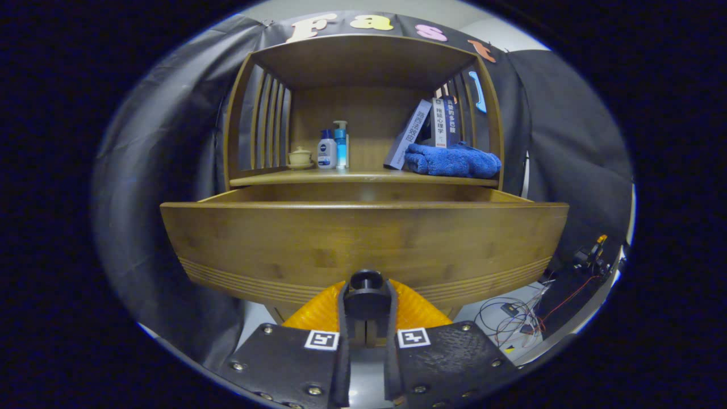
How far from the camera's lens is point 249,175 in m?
0.345

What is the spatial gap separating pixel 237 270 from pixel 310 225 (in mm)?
104

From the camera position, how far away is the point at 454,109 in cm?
40.3

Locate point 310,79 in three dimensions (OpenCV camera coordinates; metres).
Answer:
(-0.190, -0.499, 0.435)

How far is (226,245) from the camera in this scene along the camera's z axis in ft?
0.456

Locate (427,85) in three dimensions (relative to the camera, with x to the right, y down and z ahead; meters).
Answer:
(0.209, -0.512, 0.485)

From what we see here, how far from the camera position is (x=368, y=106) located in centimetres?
55.2

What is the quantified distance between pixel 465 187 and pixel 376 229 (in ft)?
0.927

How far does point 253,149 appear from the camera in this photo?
1.147 ft

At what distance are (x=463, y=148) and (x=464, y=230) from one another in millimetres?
321

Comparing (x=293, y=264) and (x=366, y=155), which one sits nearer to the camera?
(x=293, y=264)

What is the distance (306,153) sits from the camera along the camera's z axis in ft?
1.681

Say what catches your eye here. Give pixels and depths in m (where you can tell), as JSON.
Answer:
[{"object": "countertop", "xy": [363, 177], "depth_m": 0.285}, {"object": "drawer knob", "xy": [366, 280]}]

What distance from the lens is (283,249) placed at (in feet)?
0.463

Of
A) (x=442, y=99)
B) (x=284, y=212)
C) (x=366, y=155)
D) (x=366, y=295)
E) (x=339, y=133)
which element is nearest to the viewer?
(x=366, y=295)

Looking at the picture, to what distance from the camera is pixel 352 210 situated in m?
0.135

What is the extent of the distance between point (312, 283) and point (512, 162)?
3.548 ft

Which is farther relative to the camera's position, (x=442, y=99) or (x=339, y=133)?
(x=339, y=133)
